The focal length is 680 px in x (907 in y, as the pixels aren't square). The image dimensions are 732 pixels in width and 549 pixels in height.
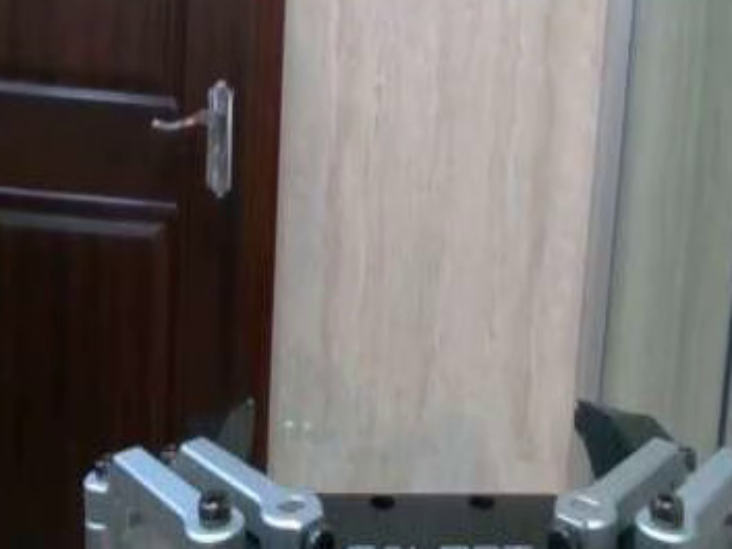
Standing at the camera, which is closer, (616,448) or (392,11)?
(616,448)

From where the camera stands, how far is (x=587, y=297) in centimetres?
109.4

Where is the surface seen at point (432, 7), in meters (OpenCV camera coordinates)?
(0.108, -0.325, 1.055)

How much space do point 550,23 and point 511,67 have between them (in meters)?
0.083

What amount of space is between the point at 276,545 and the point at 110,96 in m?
1.155

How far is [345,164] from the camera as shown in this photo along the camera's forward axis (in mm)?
1088

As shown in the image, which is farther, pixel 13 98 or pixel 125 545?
pixel 13 98

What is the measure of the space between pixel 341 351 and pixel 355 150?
0.252m

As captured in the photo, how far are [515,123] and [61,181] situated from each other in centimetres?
79.5

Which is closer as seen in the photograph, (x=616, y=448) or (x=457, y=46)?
(x=616, y=448)

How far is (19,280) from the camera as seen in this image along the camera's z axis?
1.214m

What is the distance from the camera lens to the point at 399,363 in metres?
1.130

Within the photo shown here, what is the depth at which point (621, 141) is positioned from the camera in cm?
105.2

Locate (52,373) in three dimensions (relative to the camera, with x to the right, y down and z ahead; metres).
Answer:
(-0.567, 0.132, 1.238)

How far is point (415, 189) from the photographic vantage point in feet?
3.588

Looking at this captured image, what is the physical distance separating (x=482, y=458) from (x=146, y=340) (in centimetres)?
61.5

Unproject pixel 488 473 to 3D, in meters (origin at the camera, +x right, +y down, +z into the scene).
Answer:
(0.209, 0.250, 1.153)

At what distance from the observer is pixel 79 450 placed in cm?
125.5

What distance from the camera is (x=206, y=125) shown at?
116.6cm

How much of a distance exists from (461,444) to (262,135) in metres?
0.509

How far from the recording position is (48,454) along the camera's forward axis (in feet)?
4.133
